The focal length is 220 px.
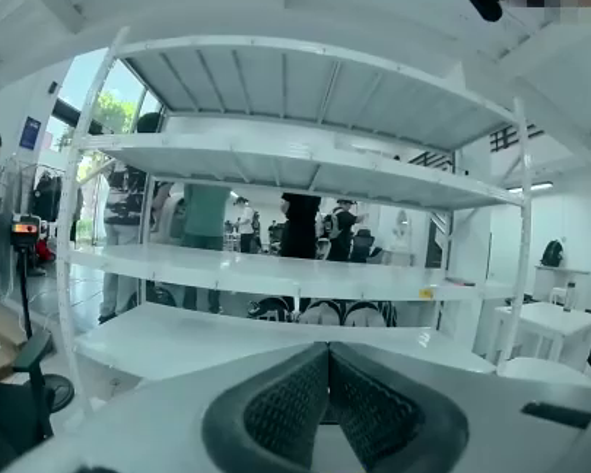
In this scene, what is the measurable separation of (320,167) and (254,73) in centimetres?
56.5

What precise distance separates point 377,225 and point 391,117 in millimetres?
4143

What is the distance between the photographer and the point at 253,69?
83.4cm

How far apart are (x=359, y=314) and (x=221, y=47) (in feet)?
5.45

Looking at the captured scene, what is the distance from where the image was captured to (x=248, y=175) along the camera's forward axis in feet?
3.67

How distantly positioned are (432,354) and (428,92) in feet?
4.19

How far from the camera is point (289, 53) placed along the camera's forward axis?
68.0cm

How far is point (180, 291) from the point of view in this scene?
73.21 inches

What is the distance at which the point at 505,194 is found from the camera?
69.0 centimetres

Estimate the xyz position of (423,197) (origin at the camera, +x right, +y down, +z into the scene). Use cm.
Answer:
(66.8, -20.5, 102.0)

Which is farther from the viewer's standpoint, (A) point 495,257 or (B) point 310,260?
(A) point 495,257

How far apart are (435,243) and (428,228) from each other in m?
0.40

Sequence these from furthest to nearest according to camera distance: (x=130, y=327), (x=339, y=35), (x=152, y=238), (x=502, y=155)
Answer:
(x=502, y=155) > (x=152, y=238) > (x=339, y=35) > (x=130, y=327)

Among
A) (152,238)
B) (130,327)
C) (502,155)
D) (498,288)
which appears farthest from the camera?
(502,155)

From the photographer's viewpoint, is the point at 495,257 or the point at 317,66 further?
the point at 495,257

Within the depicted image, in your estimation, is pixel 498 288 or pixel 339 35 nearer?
pixel 498 288

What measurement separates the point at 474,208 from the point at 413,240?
2.62 metres

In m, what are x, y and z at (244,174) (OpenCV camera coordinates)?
(-0.261, -0.311, 1.085)

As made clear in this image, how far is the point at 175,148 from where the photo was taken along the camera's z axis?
659mm

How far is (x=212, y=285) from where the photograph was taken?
66.5 cm

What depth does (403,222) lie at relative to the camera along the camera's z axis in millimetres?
3835

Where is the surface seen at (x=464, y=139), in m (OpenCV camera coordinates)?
(1.027, -0.609, 1.048)

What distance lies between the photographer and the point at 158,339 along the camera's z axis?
89.1 cm
